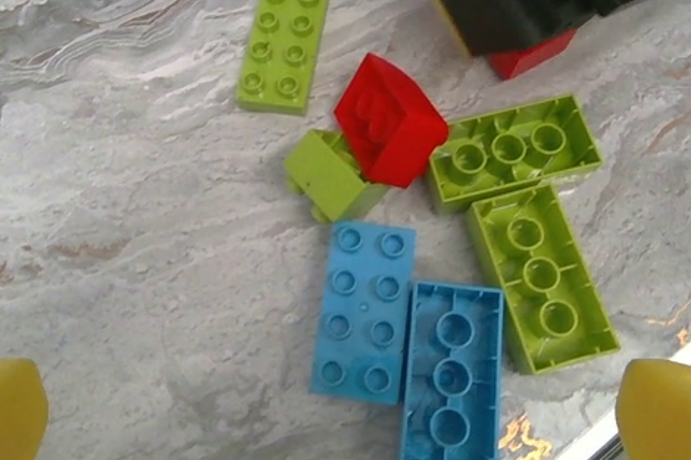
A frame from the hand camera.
With the gripper camera view in mind, would the blue brick @ column 363, row 318 be wider than 7 centimeters? Answer in JSON.
Answer:
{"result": false}
For grasp planning: is the width of the green brick @ column 559, row 328 more than 1 centimeter? Answer in JSON.
Answer:
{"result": true}
Considering only the vertical axis of the image, is the green brick @ column 559, row 328 down or up from the red lego @ column 393, row 127? Answer in JSON.
Answer:
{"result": "down"}
To drag the red lego @ column 393, row 127 across to the blue brick @ column 363, row 318, does it go up or down in the image? Answer in JSON.
Answer:
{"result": "down"}
Quick one: in the image, is the blue brick @ column 363, row 318 right of the green brick @ column 559, row 328 or left of it? Answer in JSON.
Answer:
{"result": "left"}
Using the red lego @ column 393, row 127 as the anchor, say whether the green brick @ column 559, row 328 is right or left of it in the image. Answer in JSON.
Answer:
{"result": "right"}
